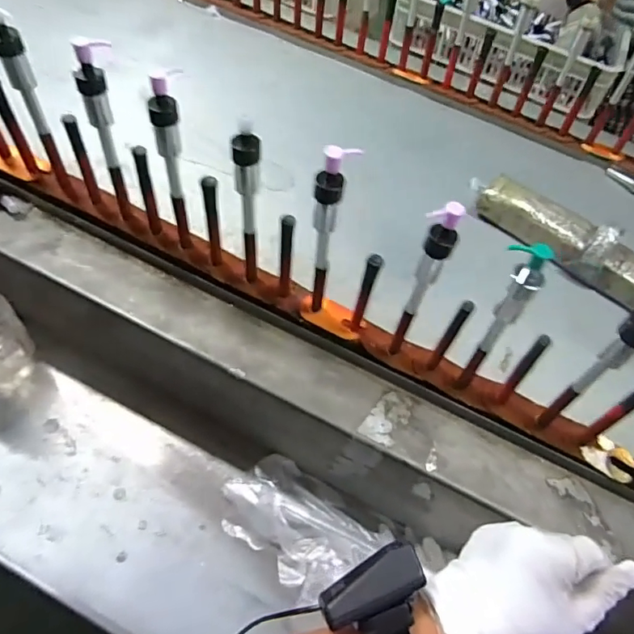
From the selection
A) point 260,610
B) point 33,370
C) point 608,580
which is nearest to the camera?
point 608,580

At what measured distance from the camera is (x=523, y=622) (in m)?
0.311

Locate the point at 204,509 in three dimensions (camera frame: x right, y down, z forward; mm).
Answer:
(-148, 260, 699)

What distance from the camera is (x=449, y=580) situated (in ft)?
1.132

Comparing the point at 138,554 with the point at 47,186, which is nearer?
the point at 138,554

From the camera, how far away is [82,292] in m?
0.649

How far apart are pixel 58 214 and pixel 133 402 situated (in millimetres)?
289

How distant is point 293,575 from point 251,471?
0.144 meters

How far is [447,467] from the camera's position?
56.4 cm

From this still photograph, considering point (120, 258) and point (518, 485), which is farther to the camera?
point (120, 258)

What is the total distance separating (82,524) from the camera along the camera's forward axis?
26.51 inches

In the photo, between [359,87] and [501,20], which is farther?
[501,20]

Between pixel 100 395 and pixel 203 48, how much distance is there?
73.8cm

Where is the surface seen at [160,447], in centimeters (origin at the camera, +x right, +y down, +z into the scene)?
(-21.7, 18.3, 73.1)

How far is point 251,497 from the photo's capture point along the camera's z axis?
0.685 m

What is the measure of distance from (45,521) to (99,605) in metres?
0.131

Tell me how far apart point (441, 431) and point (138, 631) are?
42.0 cm

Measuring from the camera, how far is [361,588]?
1.067ft

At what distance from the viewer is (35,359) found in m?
0.787

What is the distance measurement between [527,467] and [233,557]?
38.8 centimetres

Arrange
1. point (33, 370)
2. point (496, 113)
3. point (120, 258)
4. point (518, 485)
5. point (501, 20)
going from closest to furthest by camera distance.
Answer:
1. point (518, 485)
2. point (120, 258)
3. point (33, 370)
4. point (496, 113)
5. point (501, 20)

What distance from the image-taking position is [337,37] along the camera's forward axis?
40.22 inches

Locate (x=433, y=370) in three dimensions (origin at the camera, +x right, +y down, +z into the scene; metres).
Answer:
(0.150, 0.067, 0.611)
